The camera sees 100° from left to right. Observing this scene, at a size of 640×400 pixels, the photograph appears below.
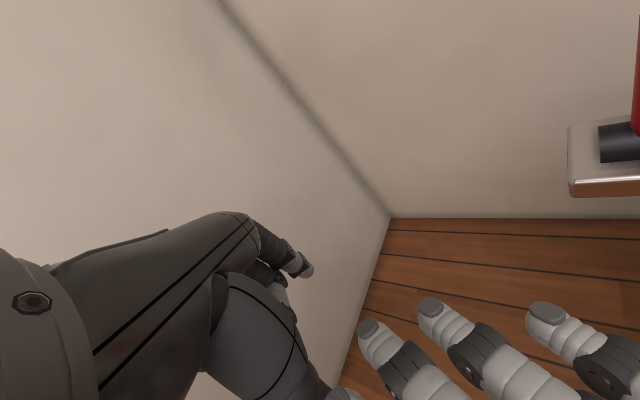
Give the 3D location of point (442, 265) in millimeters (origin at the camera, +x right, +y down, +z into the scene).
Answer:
(334, 179, 736)

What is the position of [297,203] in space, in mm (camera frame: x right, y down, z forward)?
(-53, 8, 640)

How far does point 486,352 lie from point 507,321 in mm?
664

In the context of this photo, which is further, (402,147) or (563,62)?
(402,147)

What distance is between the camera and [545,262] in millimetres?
602

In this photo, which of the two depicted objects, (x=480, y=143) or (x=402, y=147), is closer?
(x=480, y=143)

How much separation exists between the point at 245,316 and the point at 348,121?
24.58 inches

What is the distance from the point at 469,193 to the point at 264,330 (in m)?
0.735

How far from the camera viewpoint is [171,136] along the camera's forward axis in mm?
449

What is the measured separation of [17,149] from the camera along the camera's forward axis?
0.325 metres

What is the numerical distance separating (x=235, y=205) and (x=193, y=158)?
11.4 centimetres

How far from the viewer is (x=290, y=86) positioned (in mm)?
629

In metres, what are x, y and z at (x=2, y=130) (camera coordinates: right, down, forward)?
(-0.373, -0.082, 0.318)

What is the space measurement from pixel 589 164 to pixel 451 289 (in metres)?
0.635

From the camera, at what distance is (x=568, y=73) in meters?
0.396

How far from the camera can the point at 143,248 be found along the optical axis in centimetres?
6.4

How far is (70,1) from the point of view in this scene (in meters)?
0.366

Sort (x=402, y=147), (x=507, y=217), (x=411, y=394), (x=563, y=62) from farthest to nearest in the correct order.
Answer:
(x=507, y=217)
(x=402, y=147)
(x=563, y=62)
(x=411, y=394)

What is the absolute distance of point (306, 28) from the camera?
1.632 ft

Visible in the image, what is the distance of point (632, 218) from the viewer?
55.8 cm

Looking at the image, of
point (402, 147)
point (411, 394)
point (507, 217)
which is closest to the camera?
point (411, 394)

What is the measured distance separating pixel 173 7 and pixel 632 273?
37.91 inches

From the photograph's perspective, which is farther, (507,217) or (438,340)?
(507,217)
